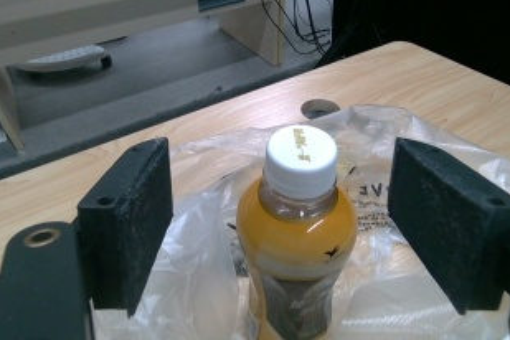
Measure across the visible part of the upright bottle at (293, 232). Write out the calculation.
Real size ~ 5.4 cm
Opposite edges: (238, 232), (355, 232)
Size in pixels = 355 - 238 = 117 px
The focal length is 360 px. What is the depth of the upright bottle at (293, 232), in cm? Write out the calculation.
Depth = focal length * real size / size in pixels = 360 * 5.4 / 117 = 16.6 cm
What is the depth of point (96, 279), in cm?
7.0
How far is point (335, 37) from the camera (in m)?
1.491
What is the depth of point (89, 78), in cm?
172.9
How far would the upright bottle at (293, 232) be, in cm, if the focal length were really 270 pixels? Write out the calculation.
Depth = focal length * real size / size in pixels = 270 * 5.4 / 117 = 12.5 cm
